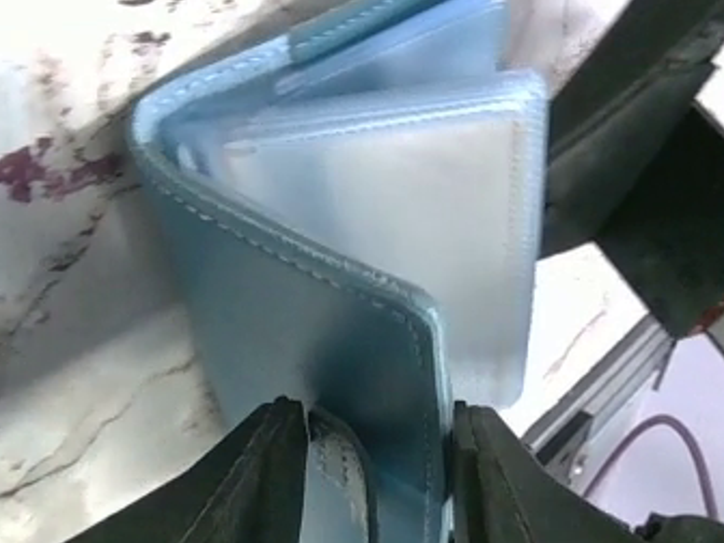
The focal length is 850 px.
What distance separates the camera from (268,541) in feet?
0.39

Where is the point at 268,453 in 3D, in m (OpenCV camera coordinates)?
(-0.013, 0.026, 0.119)

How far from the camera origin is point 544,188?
189 millimetres

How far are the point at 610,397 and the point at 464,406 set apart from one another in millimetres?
508

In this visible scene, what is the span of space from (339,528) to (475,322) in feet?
0.17

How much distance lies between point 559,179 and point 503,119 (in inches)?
1.49

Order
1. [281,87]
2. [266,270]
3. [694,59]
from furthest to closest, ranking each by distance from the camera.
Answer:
[694,59]
[281,87]
[266,270]

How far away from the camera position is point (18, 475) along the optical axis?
0.514ft

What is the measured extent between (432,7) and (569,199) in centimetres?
5.8

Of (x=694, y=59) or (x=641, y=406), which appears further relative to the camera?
(x=641, y=406)

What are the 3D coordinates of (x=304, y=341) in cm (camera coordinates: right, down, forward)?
(-0.9, 1.2, 14.0)

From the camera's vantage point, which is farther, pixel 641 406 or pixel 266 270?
pixel 641 406

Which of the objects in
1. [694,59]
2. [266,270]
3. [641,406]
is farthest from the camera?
[641,406]

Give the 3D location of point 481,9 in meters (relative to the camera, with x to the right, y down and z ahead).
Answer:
(0.025, -0.053, 0.174)

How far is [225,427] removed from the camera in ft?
0.68

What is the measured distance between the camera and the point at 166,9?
0.14 meters

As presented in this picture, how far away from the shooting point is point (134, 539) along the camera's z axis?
8.6 cm

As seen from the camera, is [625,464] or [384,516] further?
[625,464]

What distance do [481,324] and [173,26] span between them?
8.5 centimetres

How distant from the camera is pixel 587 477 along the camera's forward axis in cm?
66.0

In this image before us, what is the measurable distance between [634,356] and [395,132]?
0.53 metres

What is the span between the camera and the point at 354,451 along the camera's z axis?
14.4cm

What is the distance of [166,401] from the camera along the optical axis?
0.18 metres
